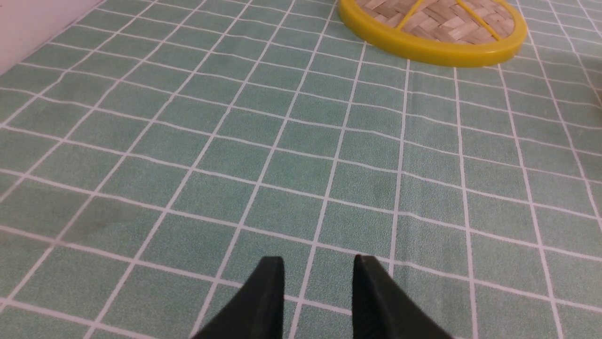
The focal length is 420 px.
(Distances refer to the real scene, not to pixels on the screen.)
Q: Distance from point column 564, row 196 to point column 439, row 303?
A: 0.159 m
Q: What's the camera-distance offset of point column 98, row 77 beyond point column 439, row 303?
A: 0.122 m
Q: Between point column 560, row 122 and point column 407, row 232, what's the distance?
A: 0.232 m
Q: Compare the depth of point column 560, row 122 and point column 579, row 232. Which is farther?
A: Point column 560, row 122
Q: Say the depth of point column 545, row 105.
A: 0.425 m
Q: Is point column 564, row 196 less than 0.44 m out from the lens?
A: Yes
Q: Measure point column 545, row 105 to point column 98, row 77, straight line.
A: 0.422 m
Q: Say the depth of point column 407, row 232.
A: 0.283 m
